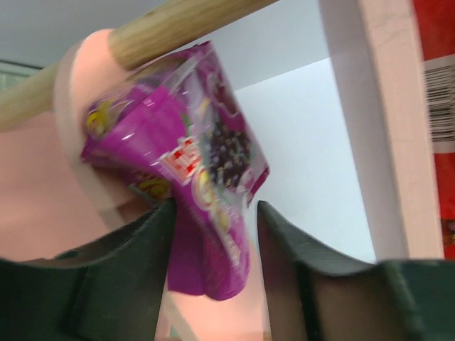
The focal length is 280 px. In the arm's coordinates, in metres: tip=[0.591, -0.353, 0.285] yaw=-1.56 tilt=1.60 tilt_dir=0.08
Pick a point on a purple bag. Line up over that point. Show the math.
Purple bag: pixel (173, 128)
Where the gripper would land: (215, 205)
Offset right in the picture: about -0.037 m
Offset up in the picture: about 0.028 m
Picture right, in the arm's axes = (cos(yaw), sin(yaw)) = (cos(-1.56), sin(-1.56)) = (0.011, -1.000)
Picture up, in the arm's axes = (-sin(yaw), cos(yaw)) = (1.000, 0.011)
Move = offset right * picture right + offset up * picture up = -0.037 * (0.011, -1.000) + 0.028 * (1.000, 0.011) = (0.028, 0.037) m
New position = tip + move = (0.591, -0.353) + (0.028, 0.037) = (0.619, -0.316) m
Length of the move = sqrt(0.028^2 + 0.037^2) = 0.046 m
Lined up before moving (within 0.02 m)? 0.046 >= 0.02, so no
